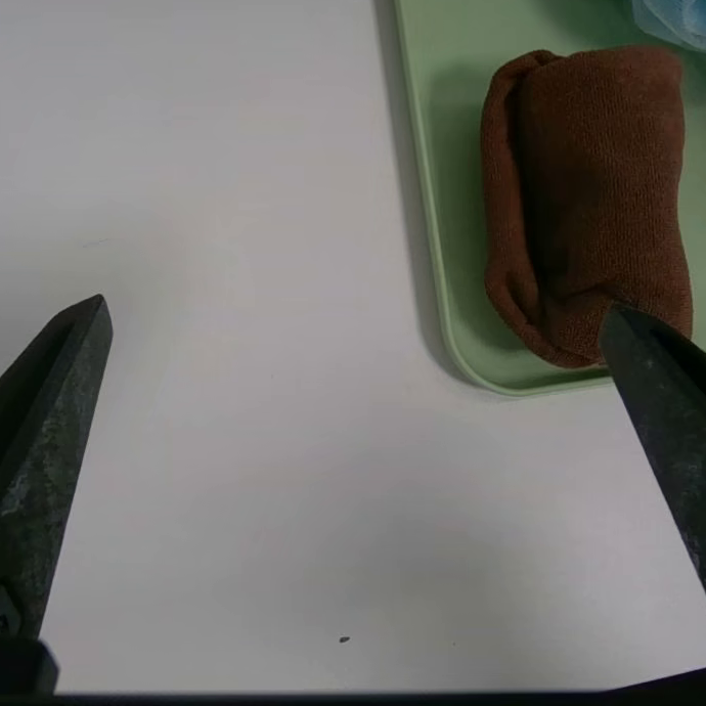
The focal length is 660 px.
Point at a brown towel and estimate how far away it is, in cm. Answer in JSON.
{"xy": [583, 124], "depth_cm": 25.4}
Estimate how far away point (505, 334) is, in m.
0.307
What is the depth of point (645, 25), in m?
0.301
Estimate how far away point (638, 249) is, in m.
0.245
